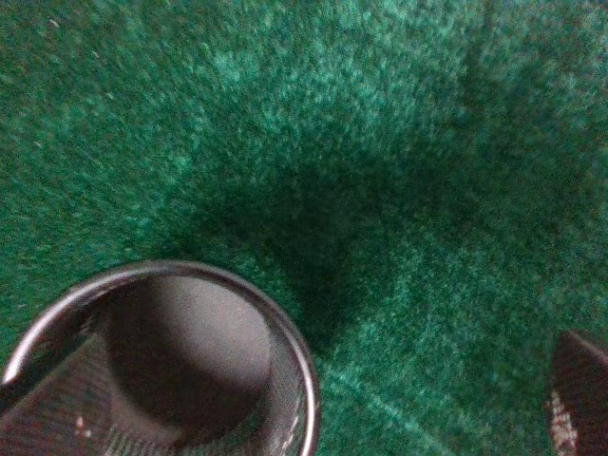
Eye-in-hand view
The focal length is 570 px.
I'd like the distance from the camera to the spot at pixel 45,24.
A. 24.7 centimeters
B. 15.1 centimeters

A. 24.7 centimeters

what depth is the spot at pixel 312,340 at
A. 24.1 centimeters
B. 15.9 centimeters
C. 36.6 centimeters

A. 24.1 centimeters

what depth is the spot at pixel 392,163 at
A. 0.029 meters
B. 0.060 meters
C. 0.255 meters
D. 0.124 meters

C. 0.255 meters

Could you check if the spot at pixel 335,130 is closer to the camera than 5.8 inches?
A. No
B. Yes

A. No

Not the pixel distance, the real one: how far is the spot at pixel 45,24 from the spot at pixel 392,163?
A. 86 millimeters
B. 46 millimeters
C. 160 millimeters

C. 160 millimeters

